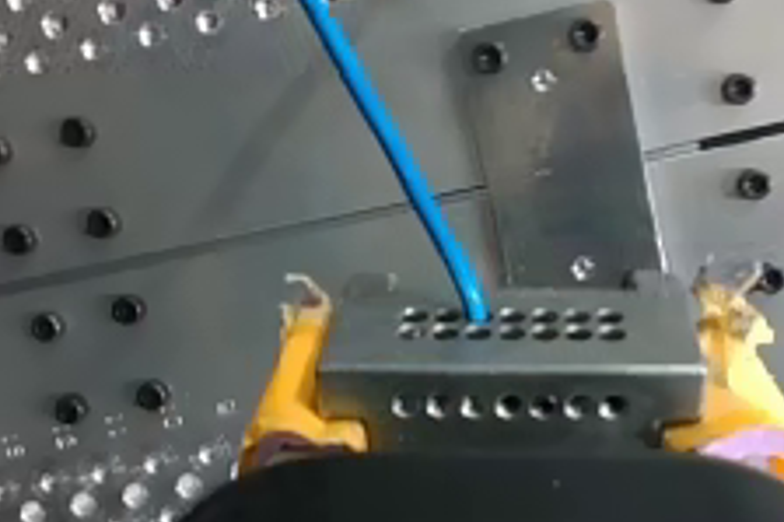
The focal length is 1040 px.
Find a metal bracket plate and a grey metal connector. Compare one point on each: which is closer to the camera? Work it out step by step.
Metal bracket plate: pixel (558, 148), depth ~ 33.1 cm
Grey metal connector: pixel (509, 376), depth ~ 11.6 cm
Depths: 11.6 < 33.1
Closer: grey metal connector
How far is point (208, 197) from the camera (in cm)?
35.0
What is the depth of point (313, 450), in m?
0.116
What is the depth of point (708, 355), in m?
0.129
